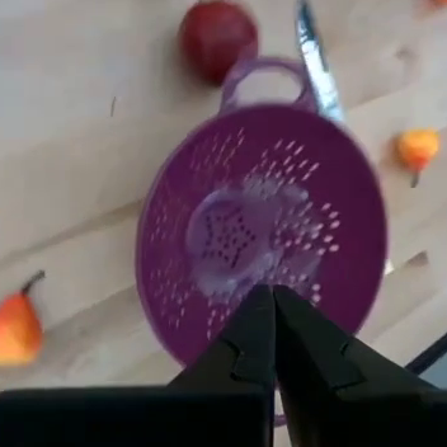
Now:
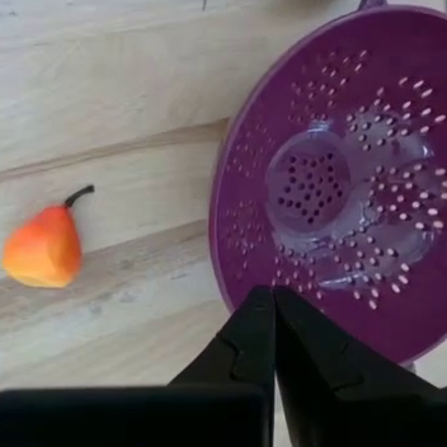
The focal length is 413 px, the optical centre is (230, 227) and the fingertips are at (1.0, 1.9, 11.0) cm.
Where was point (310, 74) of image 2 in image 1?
[203, 153]
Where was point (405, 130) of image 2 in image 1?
[292, 178]
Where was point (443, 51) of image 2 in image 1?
[296, 125]
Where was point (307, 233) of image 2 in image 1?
[232, 275]
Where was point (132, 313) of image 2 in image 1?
[94, 373]
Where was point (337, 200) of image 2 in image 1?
[252, 243]
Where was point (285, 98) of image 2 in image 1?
[188, 174]
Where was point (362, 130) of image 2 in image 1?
[259, 184]
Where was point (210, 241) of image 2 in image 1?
[142, 302]
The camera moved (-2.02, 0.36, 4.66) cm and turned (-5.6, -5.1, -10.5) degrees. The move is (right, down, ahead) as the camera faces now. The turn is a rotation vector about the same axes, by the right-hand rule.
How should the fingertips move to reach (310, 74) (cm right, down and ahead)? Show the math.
Same point in image 1: (203, 153)
Lens distortion: small
Without the rotation = (203, 153) rotated by (5.6, 5.1, 10.5) degrees = (257, 110)
Parallax in x = 257 - 310 = -53 px
Pixels from centre = 257 - 230 = 27 px
Depth = (focal length × move right - pixels from centre × move ahead) / parallax = (413 × (-2.02) - 27 × 4.66) / (-53) = (-834.26 - 125.82) / (-53) = -960.08 / (-53) = 18.1 cm
Right of the camera = (x - centre x) × depth / focal length = (310 - 230) × 18.1 / 413 = 3.5 cm
Down from the camera = (y - centre y) × depth / focal length = (74 - 227) × 18.1 / 413 = -6.7 cm
From the fingertips = (right, down, depth) - fingertips = (3.5, -6.7, 18.1) - (1.0, 1.9, 11.0) = (2.5, -8.6, 7.1) cm
Is that point where the fingertips would close? no
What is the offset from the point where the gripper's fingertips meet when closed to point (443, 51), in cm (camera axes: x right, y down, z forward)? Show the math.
Same point in image 1: (296, 125)
Lens distortion: small
Without the rotation = (296, 125) rotated by (5.6, 5.1, 10.5) degrees = (359, 97)
Parallax in x = 359 - 443 = -84 px
Pixels from centre = 359 - 230 = 129 px
Depth = (focal length × move right - pixels from centre × move ahead) / parallax = (413 × (-2.02) - 129 × 4.66) / (-84) = (-834.26 - 601.14) / (-84) = -1435.4 / (-84) = 17.1 cm
Right of the camera = (x - centre x) × depth / focal length = (443 - 230) × 17.1 / 413 = 8.8 cm
Down from the camera = (y - centre y) × depth / focal length = (51 - 227) × 17.1 / 413 = -7.3 cm
From the fingertips = (right, down, depth) - fingertips = (8.8, -7.3, 17.1) - (1.0, 1.9, 11.0) = (7.8, -9.2, 6.1) cm
Is that point where the fingertips would close? no
